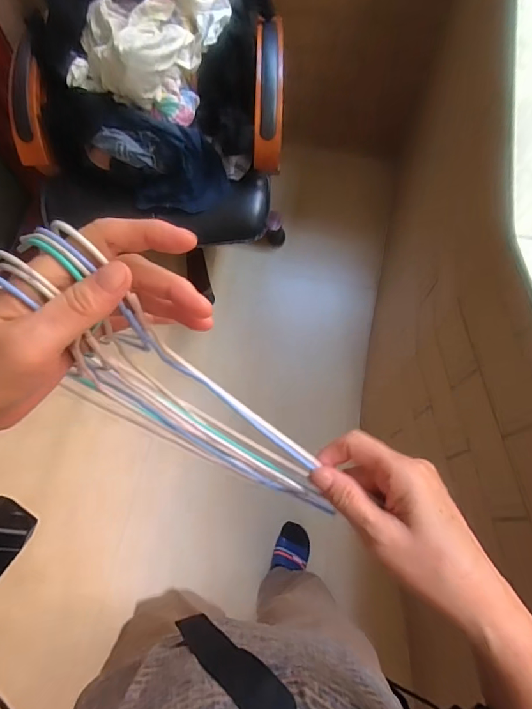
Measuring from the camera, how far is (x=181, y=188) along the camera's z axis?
105.1 centimetres

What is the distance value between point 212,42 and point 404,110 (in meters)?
0.62

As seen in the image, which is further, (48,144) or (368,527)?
(48,144)

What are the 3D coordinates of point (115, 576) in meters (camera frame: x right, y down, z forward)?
(-0.409, 0.606, 1.196)

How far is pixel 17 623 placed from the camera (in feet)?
3.63

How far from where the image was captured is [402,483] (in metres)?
0.28

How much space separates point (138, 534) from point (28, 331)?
1.20 metres

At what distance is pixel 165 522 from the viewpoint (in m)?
1.27

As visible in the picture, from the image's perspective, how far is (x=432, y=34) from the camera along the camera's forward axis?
1149mm

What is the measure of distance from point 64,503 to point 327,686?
1.12 meters

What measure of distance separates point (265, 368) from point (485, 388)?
0.79 m

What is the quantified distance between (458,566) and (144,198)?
3.334 feet

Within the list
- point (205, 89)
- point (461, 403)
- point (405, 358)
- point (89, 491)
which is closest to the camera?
point (461, 403)

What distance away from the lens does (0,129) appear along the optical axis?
3.921ft

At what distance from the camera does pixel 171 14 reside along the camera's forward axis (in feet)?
3.11

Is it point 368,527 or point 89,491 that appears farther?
point 89,491

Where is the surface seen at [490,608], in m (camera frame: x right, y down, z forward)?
(0.132, 0.149, 0.253)

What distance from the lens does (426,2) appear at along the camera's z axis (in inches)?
43.65

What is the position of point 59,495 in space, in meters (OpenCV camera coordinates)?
(-0.594, 0.406, 1.270)

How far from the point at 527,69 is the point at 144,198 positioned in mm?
808

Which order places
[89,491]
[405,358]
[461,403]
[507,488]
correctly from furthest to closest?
1. [89,491]
2. [405,358]
3. [461,403]
4. [507,488]

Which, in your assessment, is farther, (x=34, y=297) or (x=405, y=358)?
(x=405, y=358)

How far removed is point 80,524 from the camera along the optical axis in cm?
124.4
